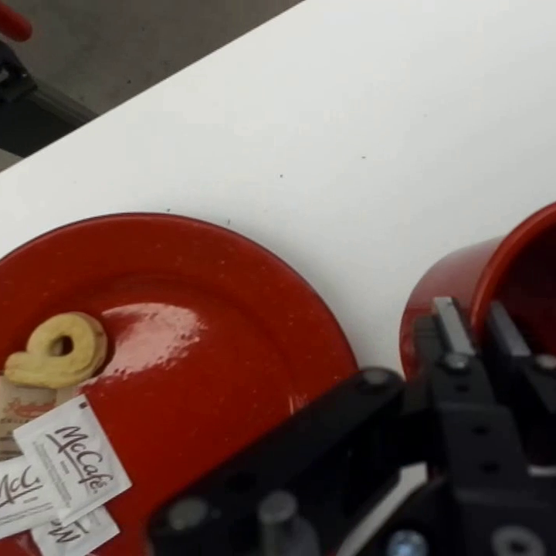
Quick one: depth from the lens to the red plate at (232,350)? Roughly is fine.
0.34 metres
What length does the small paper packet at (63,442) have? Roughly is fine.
0.06 metres
